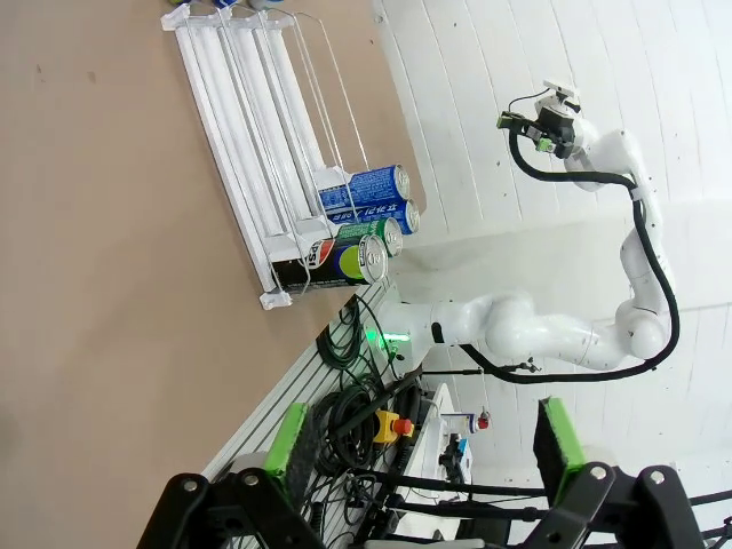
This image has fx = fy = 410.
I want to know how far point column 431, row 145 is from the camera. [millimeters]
It's about 1901 mm away.
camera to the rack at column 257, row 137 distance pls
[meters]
0.499 m.
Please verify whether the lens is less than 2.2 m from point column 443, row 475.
Yes
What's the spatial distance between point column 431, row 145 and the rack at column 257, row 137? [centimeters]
Close to 154.5 cm.
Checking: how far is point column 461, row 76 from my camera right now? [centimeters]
I'd say 169.5 cm.
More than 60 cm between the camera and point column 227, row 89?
No
